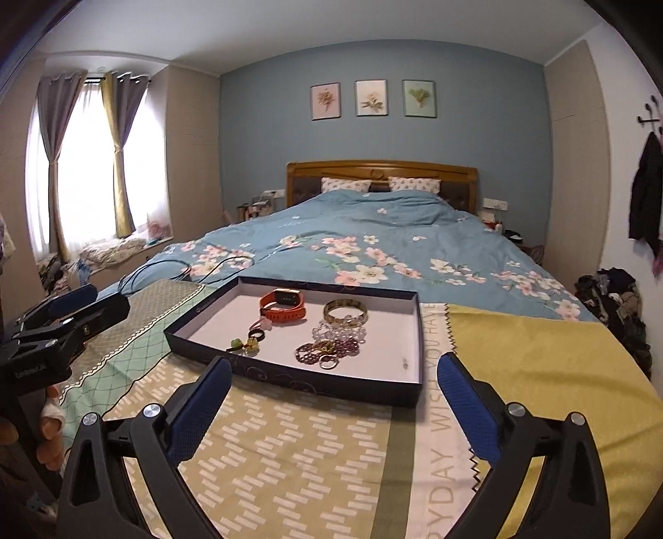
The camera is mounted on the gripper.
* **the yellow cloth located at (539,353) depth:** 25 centimeters.
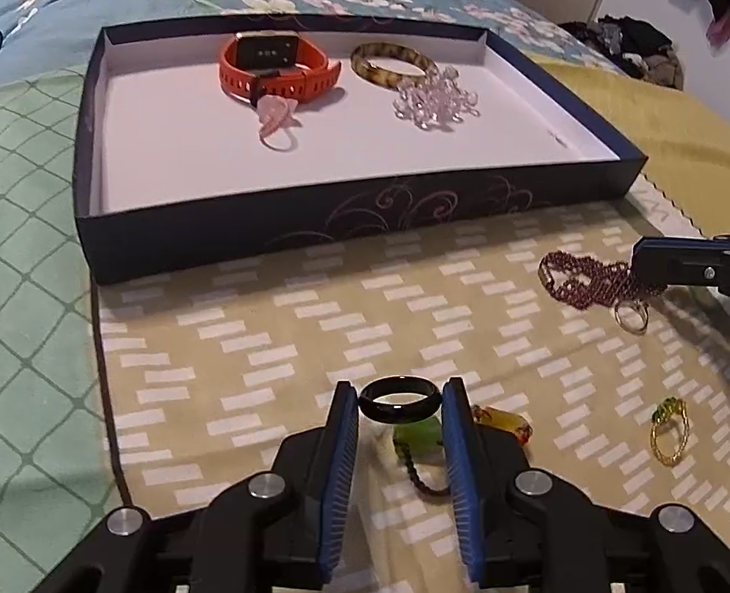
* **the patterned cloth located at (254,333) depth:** 16 centimeters.
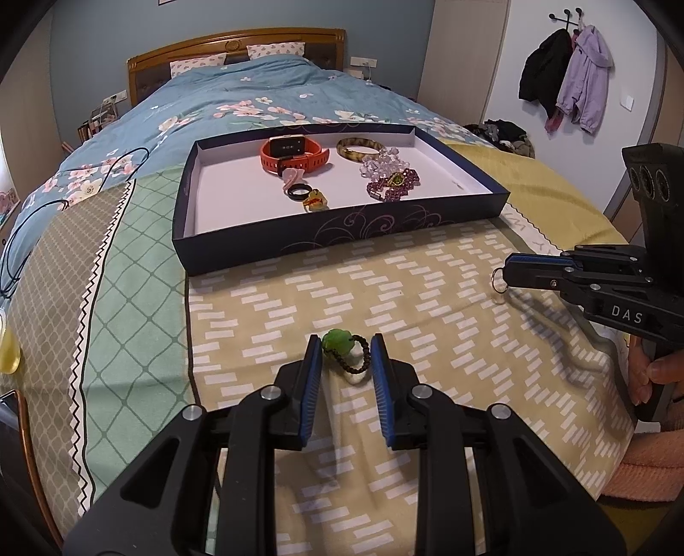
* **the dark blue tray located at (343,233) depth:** 18 centimeters.
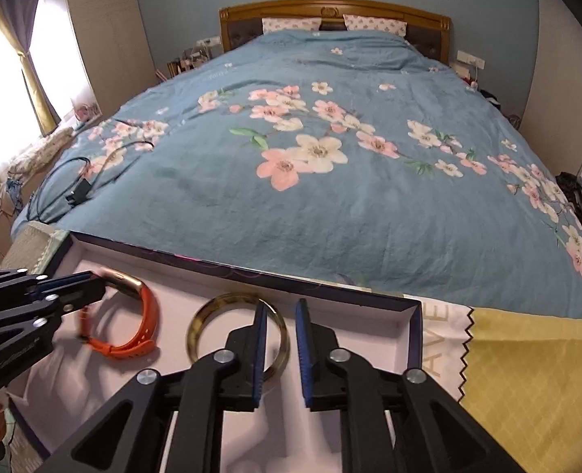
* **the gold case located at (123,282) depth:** 15 centimeters.
